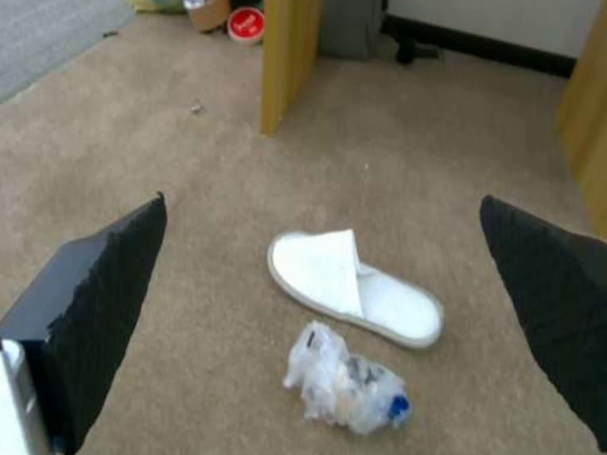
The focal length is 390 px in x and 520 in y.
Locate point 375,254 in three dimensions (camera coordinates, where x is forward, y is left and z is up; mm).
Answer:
(659, -122, -34)

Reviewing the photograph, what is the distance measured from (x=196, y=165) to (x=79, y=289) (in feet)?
2.321

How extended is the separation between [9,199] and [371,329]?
63.0 centimetres

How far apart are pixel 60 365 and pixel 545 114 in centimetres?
123.0

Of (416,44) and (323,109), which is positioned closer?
(323,109)

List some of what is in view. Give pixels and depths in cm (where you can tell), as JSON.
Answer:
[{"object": "white slipper", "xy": [354, 286], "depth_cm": 57.1}, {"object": "crumpled clear wrapper", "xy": [348, 382]}]

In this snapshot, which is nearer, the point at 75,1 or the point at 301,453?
the point at 301,453

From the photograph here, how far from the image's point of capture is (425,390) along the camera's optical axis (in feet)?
1.688

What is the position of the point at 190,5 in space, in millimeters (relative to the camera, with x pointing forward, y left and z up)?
(1126, 339, 498)

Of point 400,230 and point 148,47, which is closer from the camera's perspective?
point 400,230

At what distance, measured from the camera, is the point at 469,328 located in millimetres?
583

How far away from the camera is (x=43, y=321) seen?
2.81 inches

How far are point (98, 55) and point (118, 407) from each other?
82.4 centimetres

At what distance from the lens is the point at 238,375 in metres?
0.501

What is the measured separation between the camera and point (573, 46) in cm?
117.2

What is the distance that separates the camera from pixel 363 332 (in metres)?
0.555

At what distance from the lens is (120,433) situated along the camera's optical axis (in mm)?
441

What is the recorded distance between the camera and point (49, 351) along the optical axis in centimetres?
6.8
